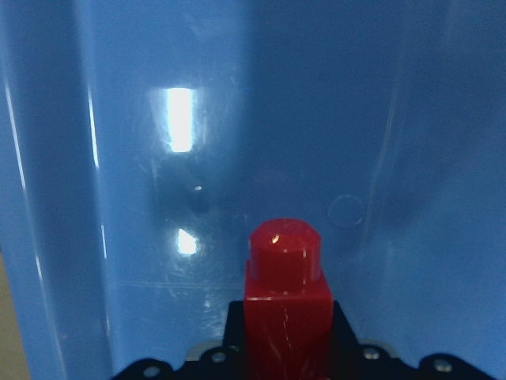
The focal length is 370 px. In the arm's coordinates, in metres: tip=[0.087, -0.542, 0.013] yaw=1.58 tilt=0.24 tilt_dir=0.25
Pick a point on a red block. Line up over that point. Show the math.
Red block: pixel (288, 300)
Where the gripper would land: (278, 297)
Error right in the picture: about -0.002 m
Error up in the picture: about 0.029 m
Picture right, in the arm's axes = (cos(yaw), sin(yaw)) = (cos(1.58), sin(1.58)) = (-0.009, 1.000)
Picture up, in the arm's axes = (-sin(yaw), cos(yaw)) = (-1.000, -0.009)
Move = error right * picture right + error up * picture up = -0.002 * (-0.009, 1.000) + 0.029 * (-1.000, -0.009) = (-0.029, -0.002) m
Goal = tip + move = (0.087, -0.542) + (-0.029, -0.002) = (0.058, -0.544) m
Distance to move = sqrt((-0.029)^2 + (-0.002)^2) = 0.029 m
Lined up before moving (within 0.02 m)? 0.029 >= 0.02, so no
